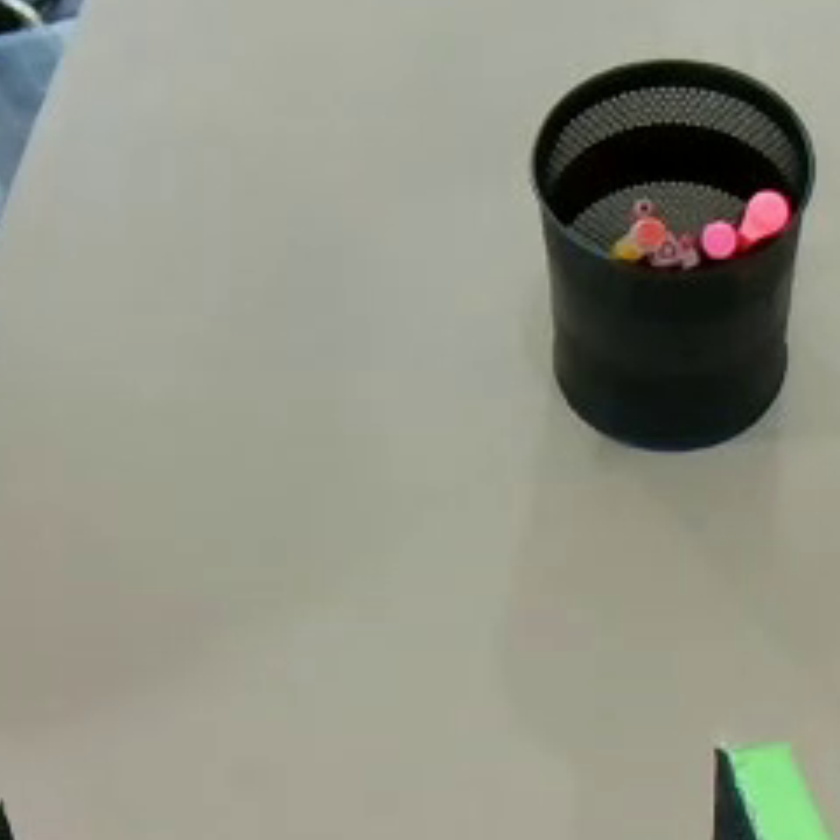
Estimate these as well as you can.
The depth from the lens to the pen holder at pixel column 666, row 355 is 37.1 cm.
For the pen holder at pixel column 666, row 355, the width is 7.2 cm.
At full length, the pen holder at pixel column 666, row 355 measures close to 12.5 cm.
